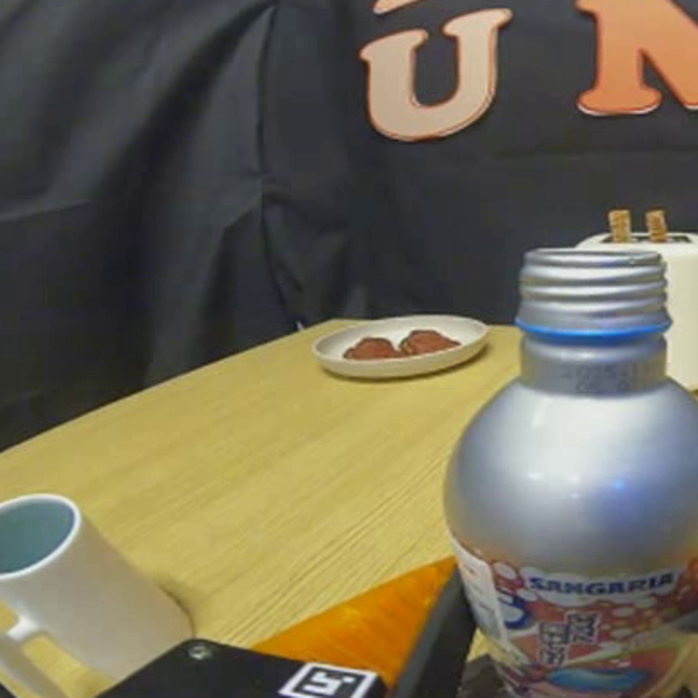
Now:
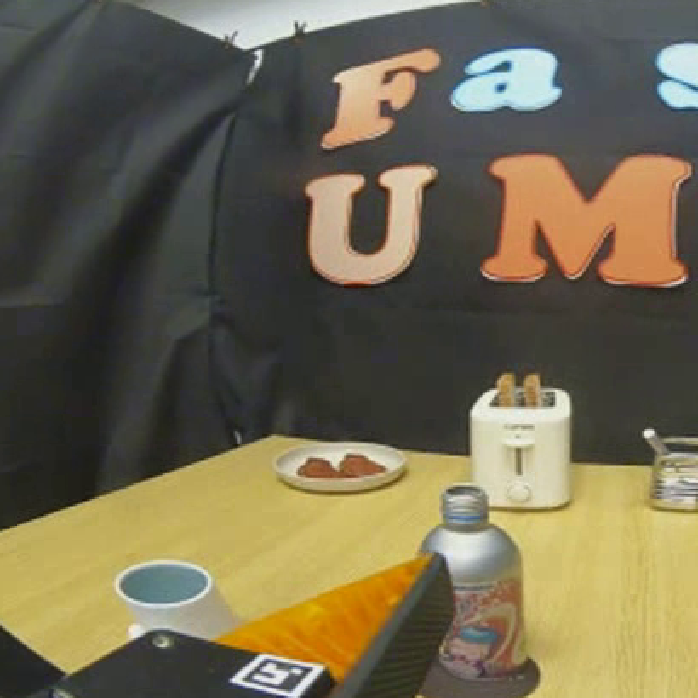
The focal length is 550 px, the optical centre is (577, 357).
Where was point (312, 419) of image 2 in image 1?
[388, 300]
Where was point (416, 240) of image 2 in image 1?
[494, 82]
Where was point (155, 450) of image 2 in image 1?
[206, 353]
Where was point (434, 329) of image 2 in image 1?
[526, 180]
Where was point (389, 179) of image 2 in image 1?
[455, 27]
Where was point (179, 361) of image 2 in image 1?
[233, 250]
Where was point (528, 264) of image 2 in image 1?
[637, 95]
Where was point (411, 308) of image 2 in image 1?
[495, 161]
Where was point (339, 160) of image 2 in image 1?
[395, 22]
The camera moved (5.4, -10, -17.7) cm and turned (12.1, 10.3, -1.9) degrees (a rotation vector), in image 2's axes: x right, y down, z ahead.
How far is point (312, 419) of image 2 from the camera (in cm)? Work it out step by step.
Same point in image 1: (388, 300)
Lens distortion: too large to triangulate
Depth by eye ≈ 110.8 cm
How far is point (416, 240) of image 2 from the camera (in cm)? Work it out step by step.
Same point in image 1: (494, 82)
Lens distortion: too large to triangulate
Depth by eye ≈ 104.9 cm
